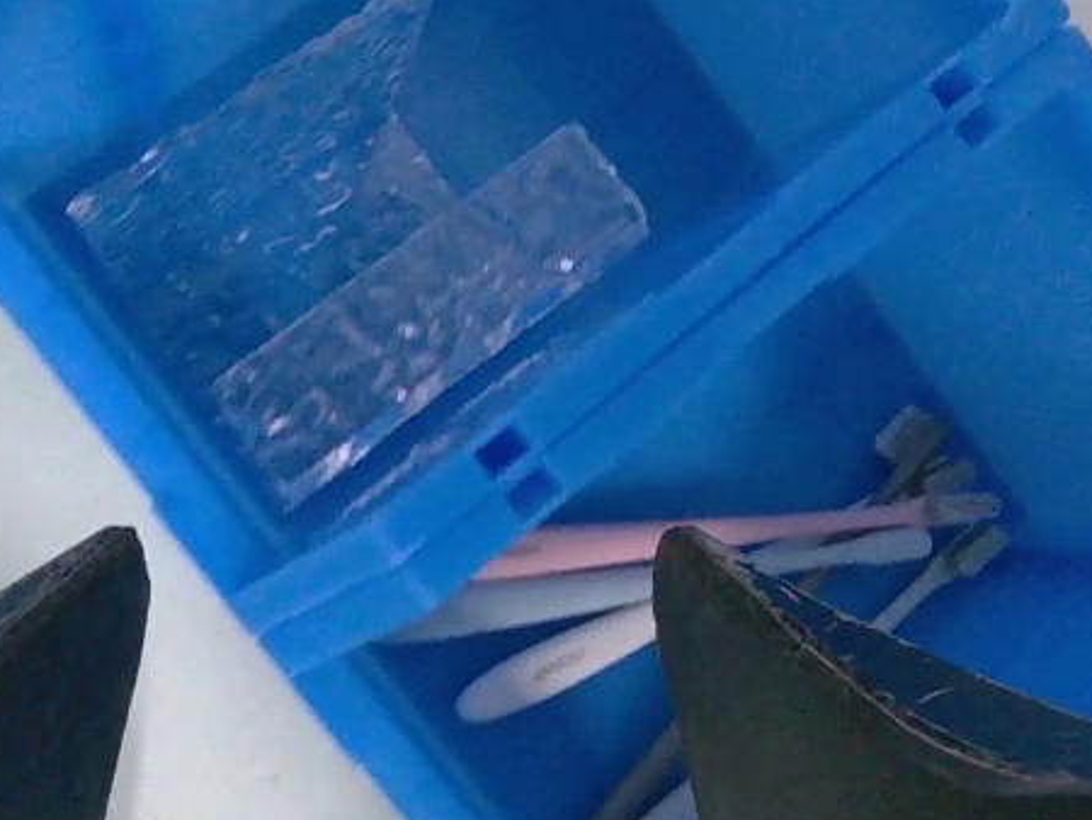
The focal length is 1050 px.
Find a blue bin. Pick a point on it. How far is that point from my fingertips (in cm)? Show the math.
Where the fingertips would meet: at (394, 549), depth: about 14.9 cm
Blue bin: at (937, 243), depth: about 30.4 cm
Forward = object depth - fingertip depth = 30.4 - 14.9 = 15.5 cm
Right of the fingertips: about 15.9 cm
Down from the fingertips: about -7.1 cm
Total distance = sqrt(forward^2 + right^2 + down^2) = sqrt(15.5^2 + 15.9^2 + (-7.1)^2) = 23.3 cm
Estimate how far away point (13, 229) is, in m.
0.257
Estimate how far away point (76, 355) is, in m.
0.256
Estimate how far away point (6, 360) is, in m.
0.307
